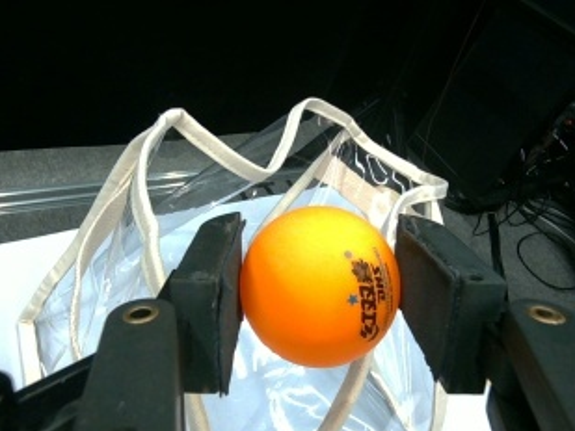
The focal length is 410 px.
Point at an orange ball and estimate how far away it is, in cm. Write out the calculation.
Location: (317, 285)
Edges: (244, 261), (396, 312)
Apparent span = sqrt((396 - 244)^2 + (312 - 261)^2) = 160 px
Actual span: about 3.4 cm
Distance = focal length * actual span / apparent span = 410 * 3.4 / 160 = 8.7 cm
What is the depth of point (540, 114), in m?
1.294
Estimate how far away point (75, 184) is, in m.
1.174
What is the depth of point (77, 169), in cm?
121.4
